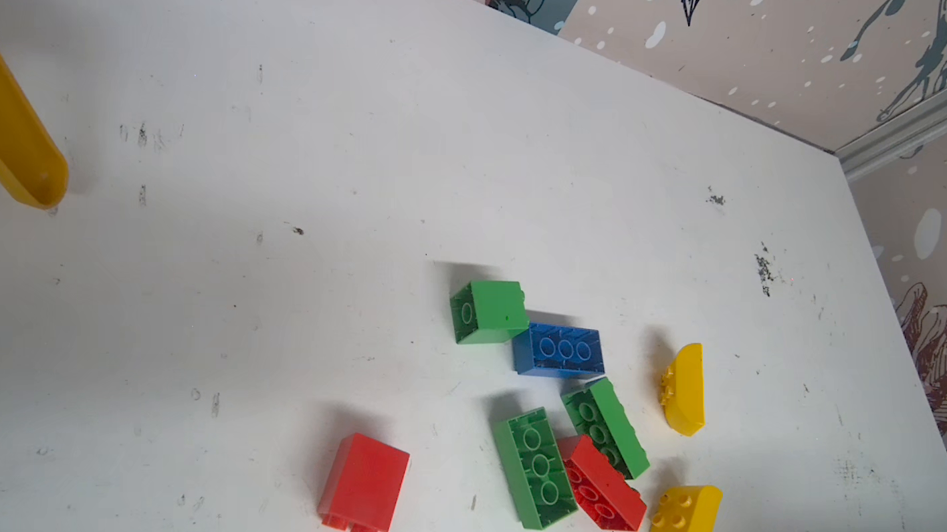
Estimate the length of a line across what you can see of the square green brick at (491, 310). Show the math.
Actual size: about 4.8 cm
Edge pixels: (452, 315), (524, 307)
Apparent size = sqrt((524 - 452)^2 + (315 - 307)^2) = 72 px
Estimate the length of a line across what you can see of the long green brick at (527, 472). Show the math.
Actual size: about 3.9 cm
Edge pixels: (507, 479), (563, 461)
Apparent size = sqrt((563 - 507)^2 + (479 - 461)^2) = 59 px
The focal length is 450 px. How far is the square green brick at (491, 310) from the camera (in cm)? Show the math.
Depth = focal length * actual size / apparent size = 450 * 4.8 / 72 = 30.0 cm
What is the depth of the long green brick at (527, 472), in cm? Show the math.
Depth = focal length * actual size / apparent size = 450 * 3.9 / 59 = 29.7 cm
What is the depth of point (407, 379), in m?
0.285
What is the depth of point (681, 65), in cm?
55.0
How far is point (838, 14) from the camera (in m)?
0.507
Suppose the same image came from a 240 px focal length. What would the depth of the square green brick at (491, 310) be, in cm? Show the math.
Depth = focal length * actual size / apparent size = 240 * 4.8 / 72 = 16.0 cm
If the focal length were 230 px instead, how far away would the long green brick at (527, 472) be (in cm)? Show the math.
Depth = focal length * actual size / apparent size = 230 * 3.9 / 59 = 15.2 cm
